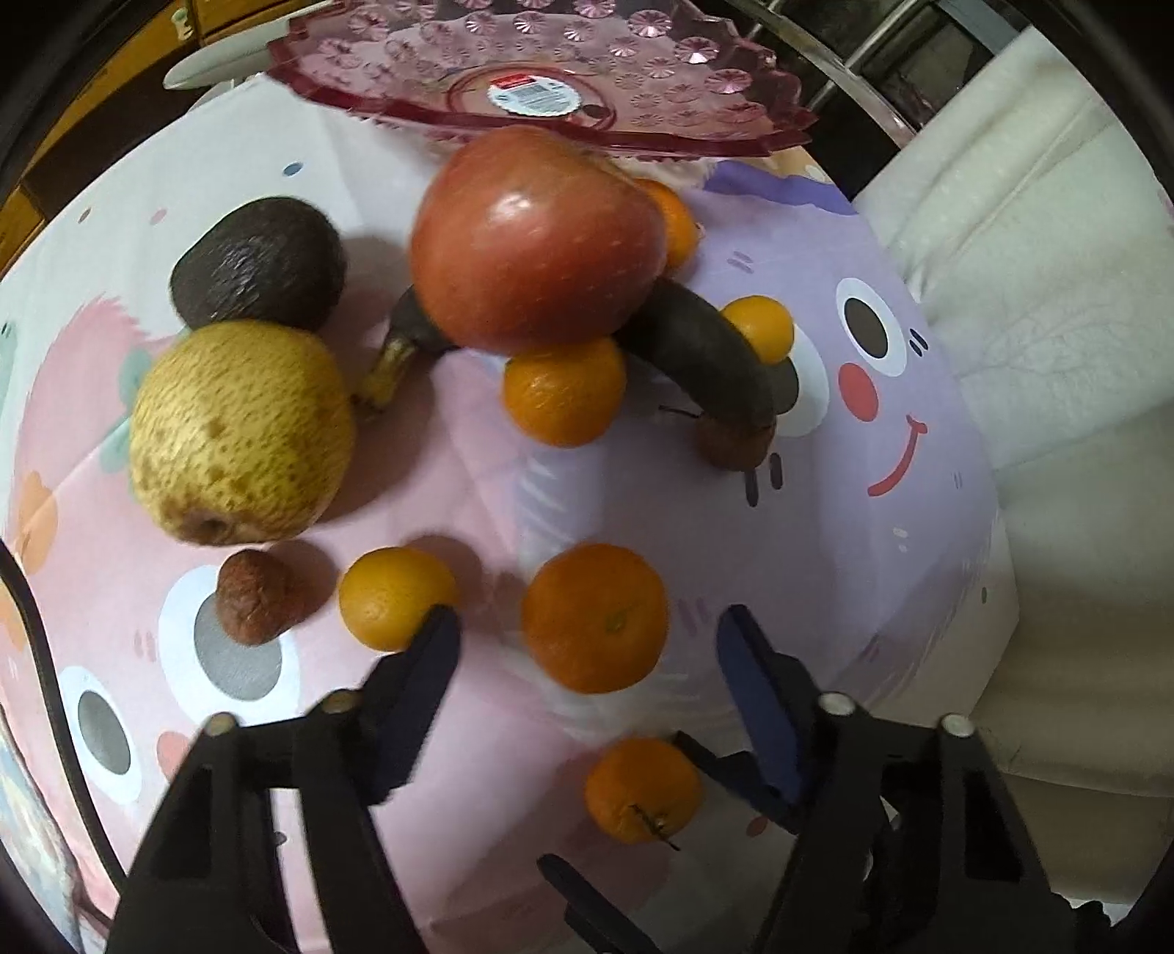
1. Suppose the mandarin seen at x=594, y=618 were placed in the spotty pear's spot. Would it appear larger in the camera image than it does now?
yes
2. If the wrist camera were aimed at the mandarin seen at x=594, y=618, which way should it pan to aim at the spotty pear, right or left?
left
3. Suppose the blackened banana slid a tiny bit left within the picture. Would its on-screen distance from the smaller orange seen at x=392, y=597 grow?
no
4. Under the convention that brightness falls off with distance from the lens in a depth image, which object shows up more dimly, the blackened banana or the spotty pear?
the blackened banana
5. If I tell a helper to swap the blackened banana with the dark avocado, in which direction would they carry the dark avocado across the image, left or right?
right
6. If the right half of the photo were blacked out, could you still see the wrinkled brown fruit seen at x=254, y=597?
yes
